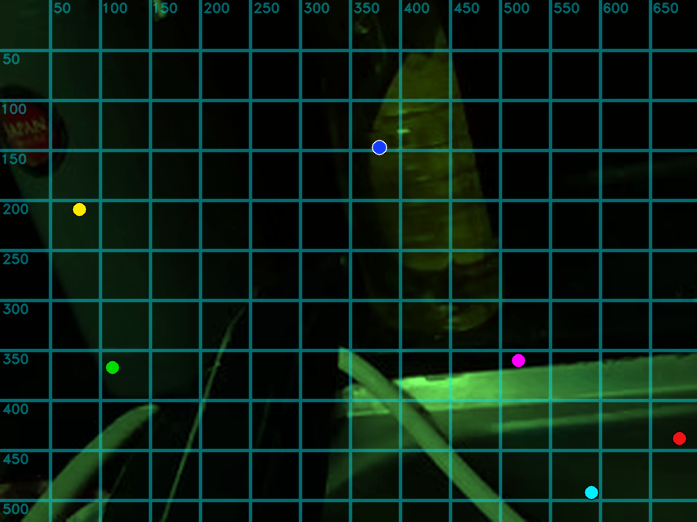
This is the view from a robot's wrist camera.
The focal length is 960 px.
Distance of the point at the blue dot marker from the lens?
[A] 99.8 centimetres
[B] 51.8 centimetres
[B] 51.8 centimetres
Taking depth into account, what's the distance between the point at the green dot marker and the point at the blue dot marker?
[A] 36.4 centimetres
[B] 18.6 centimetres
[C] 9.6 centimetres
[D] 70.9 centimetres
[B] 18.6 centimetres
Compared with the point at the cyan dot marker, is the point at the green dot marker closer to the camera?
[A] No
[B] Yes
[A] No
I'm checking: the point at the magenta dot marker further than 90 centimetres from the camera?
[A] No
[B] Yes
[A] No
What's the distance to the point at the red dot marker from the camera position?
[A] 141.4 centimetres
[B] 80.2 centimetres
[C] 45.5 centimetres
[C] 45.5 centimetres
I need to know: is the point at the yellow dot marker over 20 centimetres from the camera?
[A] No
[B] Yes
[B] Yes
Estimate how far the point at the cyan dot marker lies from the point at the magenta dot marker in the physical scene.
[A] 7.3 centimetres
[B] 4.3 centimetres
[A] 7.3 centimetres
